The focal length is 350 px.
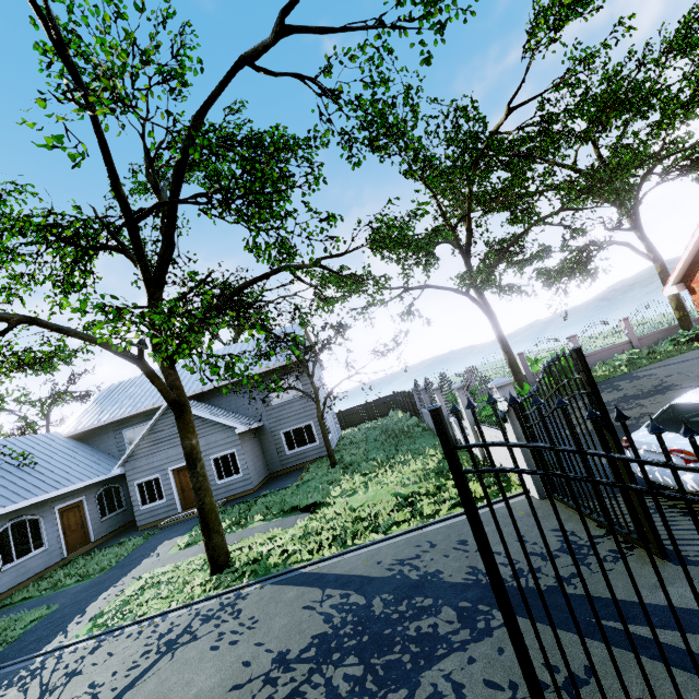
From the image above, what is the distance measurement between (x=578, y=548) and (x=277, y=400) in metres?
17.3

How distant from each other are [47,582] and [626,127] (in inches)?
1393

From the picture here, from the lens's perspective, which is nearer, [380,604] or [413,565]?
[380,604]

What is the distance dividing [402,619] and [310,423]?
51.8ft

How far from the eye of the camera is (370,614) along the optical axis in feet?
17.9

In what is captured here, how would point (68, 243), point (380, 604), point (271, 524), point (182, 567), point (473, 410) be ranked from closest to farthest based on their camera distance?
point (473, 410), point (380, 604), point (68, 243), point (182, 567), point (271, 524)

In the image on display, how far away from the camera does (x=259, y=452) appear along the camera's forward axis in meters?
19.8

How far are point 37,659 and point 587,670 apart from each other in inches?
428

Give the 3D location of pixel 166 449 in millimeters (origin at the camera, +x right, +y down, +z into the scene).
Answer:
(-9275, 5066, 17719)

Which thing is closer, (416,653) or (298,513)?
(416,653)

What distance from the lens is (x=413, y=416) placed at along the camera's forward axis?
24438 millimetres

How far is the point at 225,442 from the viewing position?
57.8 feet

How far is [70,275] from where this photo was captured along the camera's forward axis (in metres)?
10.6

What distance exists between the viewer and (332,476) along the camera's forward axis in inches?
575

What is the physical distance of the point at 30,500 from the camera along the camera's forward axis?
14.3 metres

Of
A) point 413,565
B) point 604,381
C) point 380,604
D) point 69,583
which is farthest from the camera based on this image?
point 604,381

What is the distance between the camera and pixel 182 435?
9.43 meters

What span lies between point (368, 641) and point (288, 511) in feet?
25.9

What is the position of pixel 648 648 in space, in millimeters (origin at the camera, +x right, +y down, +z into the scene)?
(2985, 2985, 3492)

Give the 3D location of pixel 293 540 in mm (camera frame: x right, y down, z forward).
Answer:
(-1560, 5287, 9695)

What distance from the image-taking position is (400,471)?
1190 cm

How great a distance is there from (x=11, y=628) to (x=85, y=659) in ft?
16.9

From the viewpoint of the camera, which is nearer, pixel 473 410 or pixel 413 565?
pixel 473 410
